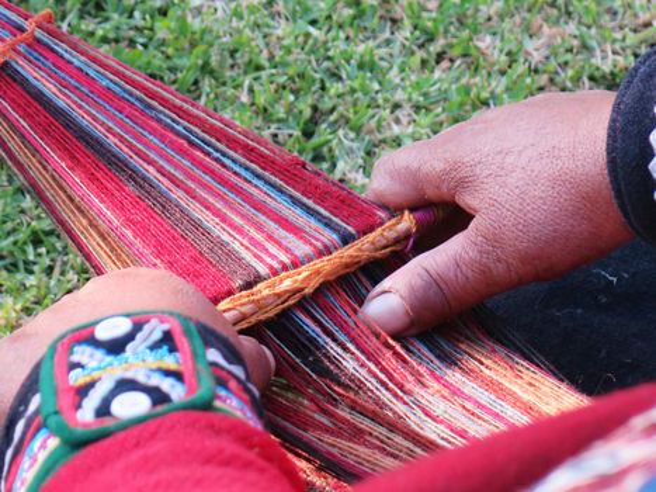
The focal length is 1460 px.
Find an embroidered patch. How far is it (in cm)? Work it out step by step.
Location: (122, 374)
Opposite edges: (44, 398), (204, 350)
Size in the image = sqrt((204 - 44)^2 + (398 - 350)^2) = 167 px
True size: about 6.5 cm
Distance from the camera = focal length * true size / size in the image = 1460 * 6.5 / 167 = 56.8 cm
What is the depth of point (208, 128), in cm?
77.8
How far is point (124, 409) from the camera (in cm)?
55.3
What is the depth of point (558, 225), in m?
0.70
